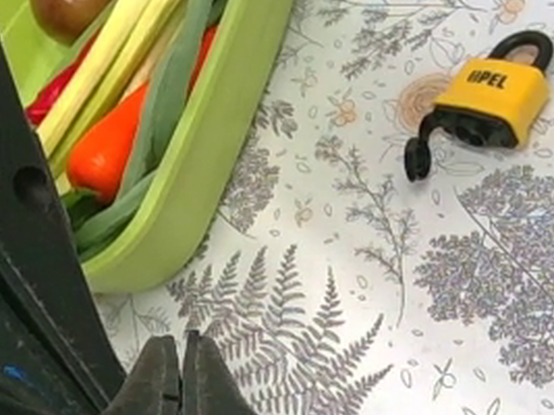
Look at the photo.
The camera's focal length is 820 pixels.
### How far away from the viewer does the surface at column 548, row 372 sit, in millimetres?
377mm

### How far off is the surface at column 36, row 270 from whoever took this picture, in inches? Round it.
6in

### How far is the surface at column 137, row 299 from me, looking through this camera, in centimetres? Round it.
51cm

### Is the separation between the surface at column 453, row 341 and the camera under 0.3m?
no

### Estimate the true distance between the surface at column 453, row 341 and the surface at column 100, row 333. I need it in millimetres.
265mm

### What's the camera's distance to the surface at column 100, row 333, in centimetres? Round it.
17cm

